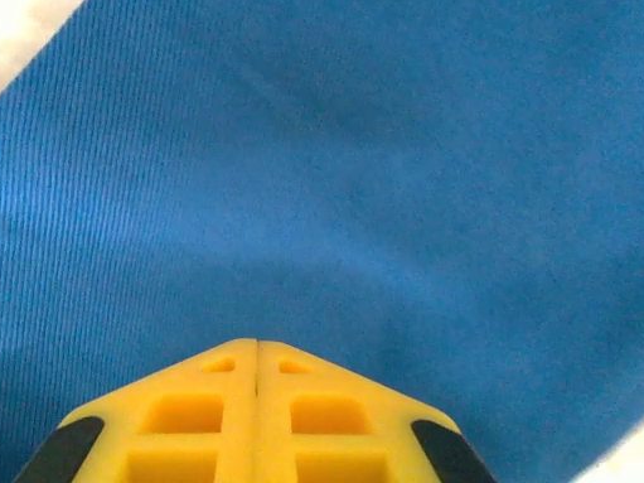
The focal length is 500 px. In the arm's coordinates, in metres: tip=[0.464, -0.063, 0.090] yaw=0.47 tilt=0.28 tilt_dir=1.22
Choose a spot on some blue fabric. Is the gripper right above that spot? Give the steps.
Blue fabric: pixel (348, 122)
Going straight down, the gripper lands at: (223, 261)
Gap right in the picture ≈ 0.037 m
Gap up in the picture ≈ 0.037 m
Picture right, in the arm's axes = (cos(yaw), sin(yaw)) = (cos(0.47), sin(0.47)) = (0.892, 0.453)
Picture up, in the arm's axes = (-sin(yaw), cos(yaw)) = (-0.453, 0.892)
Move = gap right × picture right + gap up × picture up = 0.037 × (0.892, 0.453) + 0.037 × (-0.453, 0.892) = (0.016, 0.050) m
Goal = tip + move = (0.464, -0.063) + (0.016, 0.050) = (0.480, -0.013) m
Length of the move = √(0.016² + 0.050²) = 0.052 m
Lined up (within 0.02 m)? 0.052 ≥ 0.02, so no
